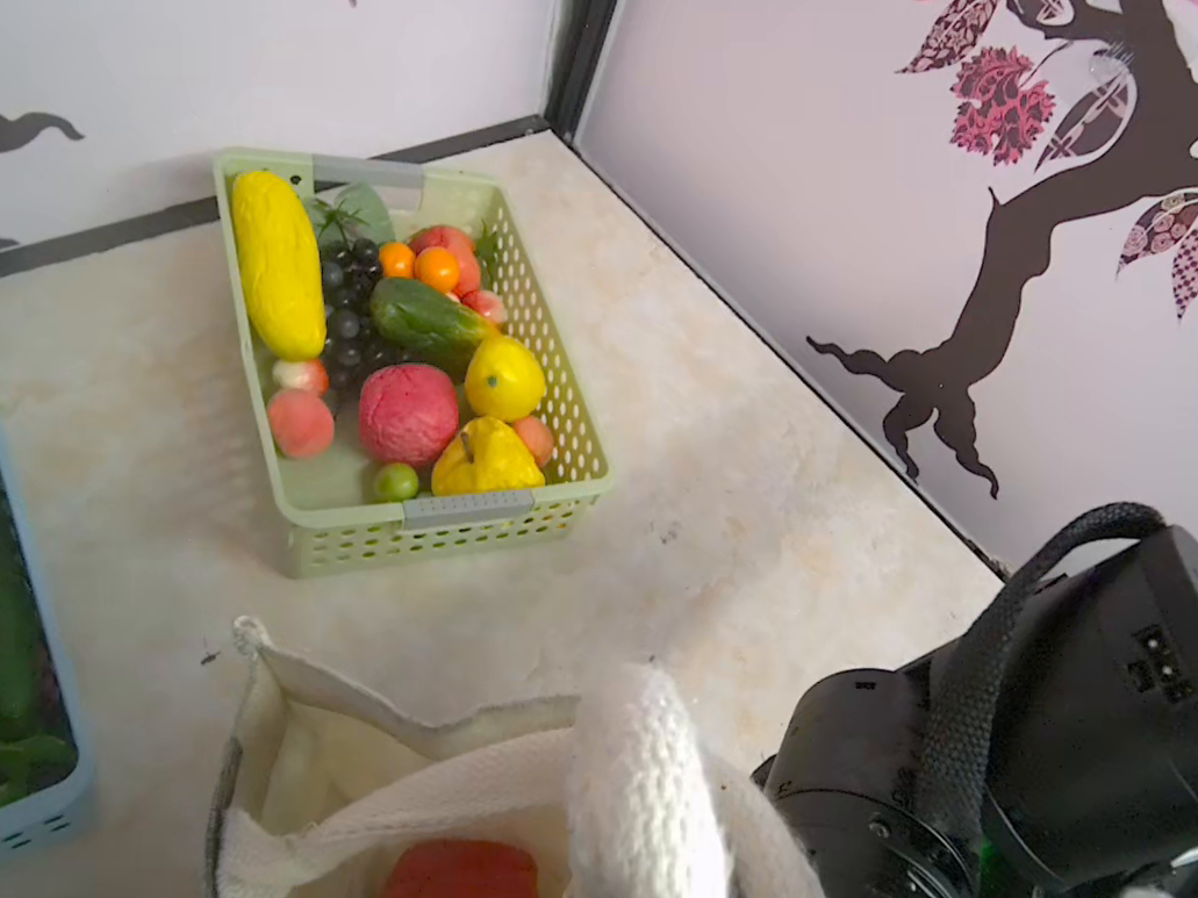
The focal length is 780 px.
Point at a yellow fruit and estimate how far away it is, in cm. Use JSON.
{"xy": [279, 266], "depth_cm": 50.2}
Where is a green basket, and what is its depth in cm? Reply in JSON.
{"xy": [349, 533], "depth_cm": 45.7}
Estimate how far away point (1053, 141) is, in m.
0.631
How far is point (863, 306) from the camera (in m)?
0.796
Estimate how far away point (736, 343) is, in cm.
78.8
